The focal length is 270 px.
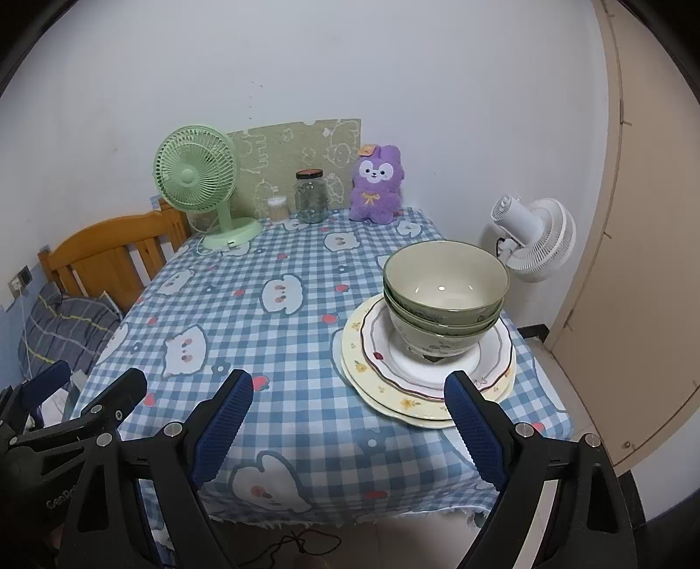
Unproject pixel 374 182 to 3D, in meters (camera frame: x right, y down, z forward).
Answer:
(0.067, -0.296, 0.631)

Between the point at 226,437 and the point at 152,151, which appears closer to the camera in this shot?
the point at 226,437

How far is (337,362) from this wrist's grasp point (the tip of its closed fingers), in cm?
20.3

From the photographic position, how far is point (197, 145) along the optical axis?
41.7cm

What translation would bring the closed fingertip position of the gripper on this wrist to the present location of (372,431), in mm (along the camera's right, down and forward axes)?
(23, 96, 122)

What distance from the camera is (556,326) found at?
1097 mm

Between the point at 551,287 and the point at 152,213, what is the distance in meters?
1.657

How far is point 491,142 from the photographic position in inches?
25.87

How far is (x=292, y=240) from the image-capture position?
61.5 cm

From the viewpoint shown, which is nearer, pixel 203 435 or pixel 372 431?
pixel 203 435

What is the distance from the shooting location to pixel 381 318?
325mm

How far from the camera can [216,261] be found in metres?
0.563

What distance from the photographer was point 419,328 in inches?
9.00

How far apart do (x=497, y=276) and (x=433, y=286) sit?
0.071 meters

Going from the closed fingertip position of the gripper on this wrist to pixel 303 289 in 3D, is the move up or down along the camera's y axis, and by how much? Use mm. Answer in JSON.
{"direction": "up", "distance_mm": 55}

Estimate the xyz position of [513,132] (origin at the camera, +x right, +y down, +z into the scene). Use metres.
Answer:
(0.542, -0.550, 0.630)

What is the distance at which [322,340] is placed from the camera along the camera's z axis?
1.173ft

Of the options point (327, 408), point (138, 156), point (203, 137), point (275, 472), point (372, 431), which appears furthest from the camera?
point (138, 156)

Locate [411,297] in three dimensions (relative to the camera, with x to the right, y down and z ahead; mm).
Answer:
(66, -3, 274)

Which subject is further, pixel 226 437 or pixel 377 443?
pixel 377 443

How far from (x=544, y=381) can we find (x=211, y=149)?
0.697 meters

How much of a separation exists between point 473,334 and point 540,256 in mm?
601

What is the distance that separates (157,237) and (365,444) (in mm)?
896

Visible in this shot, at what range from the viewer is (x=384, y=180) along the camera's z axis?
62.9 cm

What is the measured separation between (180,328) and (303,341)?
0.722ft

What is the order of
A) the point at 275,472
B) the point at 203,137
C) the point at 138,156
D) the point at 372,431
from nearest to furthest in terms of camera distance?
the point at 275,472 → the point at 372,431 → the point at 203,137 → the point at 138,156

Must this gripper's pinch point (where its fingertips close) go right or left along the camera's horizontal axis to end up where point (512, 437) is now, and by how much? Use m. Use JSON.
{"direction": "right", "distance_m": 0.052}
